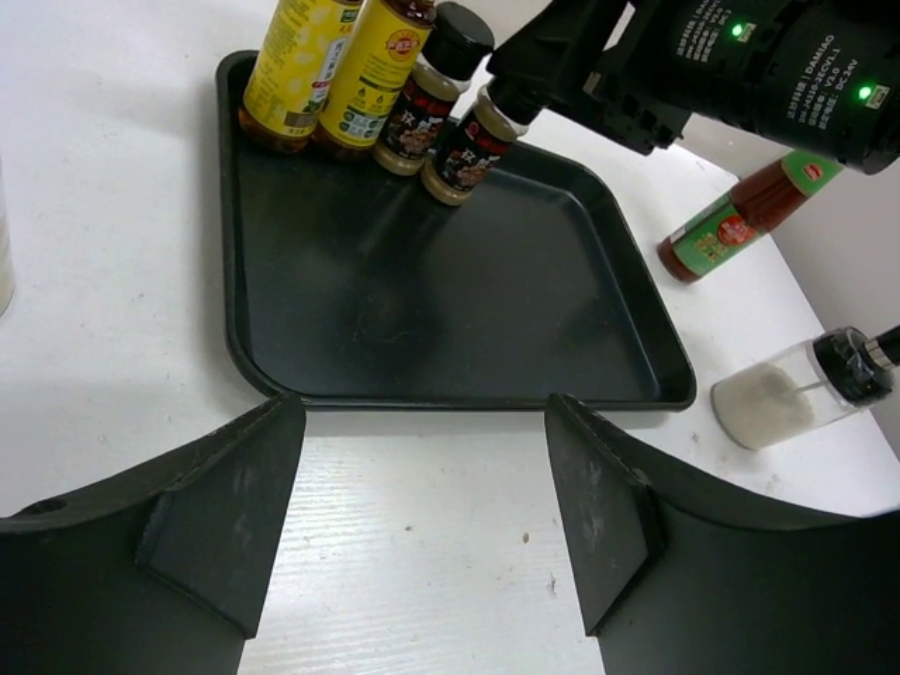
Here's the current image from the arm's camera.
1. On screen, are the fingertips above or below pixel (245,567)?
above
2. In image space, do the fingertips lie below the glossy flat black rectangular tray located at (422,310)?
yes
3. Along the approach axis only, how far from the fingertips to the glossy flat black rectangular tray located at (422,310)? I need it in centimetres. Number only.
14.7
